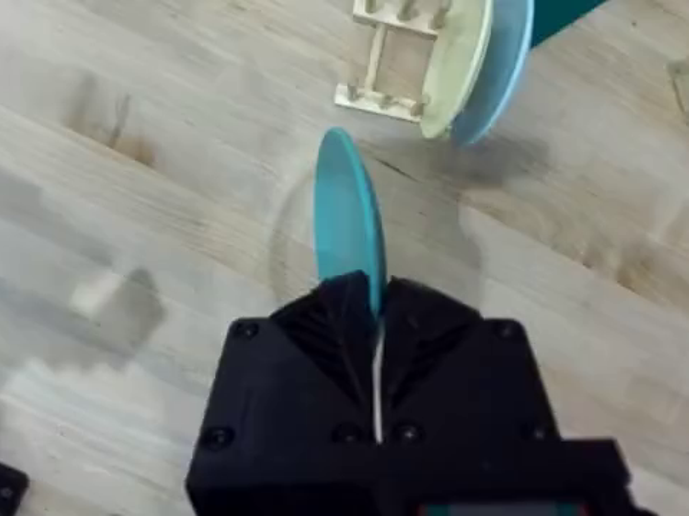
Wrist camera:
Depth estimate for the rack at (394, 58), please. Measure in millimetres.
417
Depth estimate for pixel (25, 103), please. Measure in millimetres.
426
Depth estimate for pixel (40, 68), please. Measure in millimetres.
422
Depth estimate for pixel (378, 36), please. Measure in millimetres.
404
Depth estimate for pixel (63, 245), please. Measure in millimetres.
442
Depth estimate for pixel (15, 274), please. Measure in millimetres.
445
